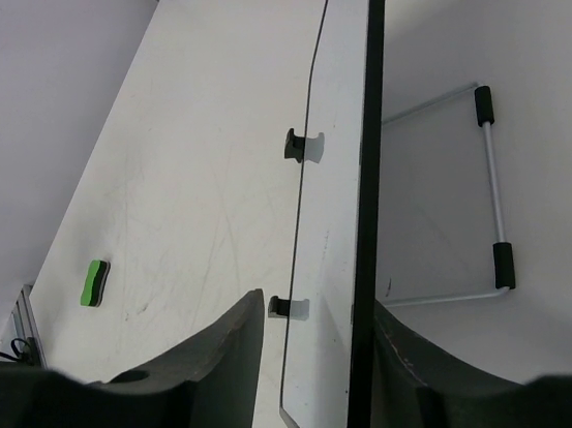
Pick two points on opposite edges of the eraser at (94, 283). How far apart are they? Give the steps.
True span: about 7.0 cm
Edges: (89, 306), (100, 261)
Apparent span = sqrt((100 - 89)^2 + (306 - 261)^2) = 46 px
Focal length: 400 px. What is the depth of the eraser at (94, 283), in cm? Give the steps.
Depth = focal length * true span / apparent span = 400 * 7.0 / 46 = 60.9 cm
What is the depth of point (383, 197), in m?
0.310
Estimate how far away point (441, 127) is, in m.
0.292
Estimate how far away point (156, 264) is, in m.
0.526
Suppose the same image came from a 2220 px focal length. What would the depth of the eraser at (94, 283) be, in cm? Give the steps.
Depth = focal length * true span / apparent span = 2220 * 7.0 / 46 = 337.8 cm
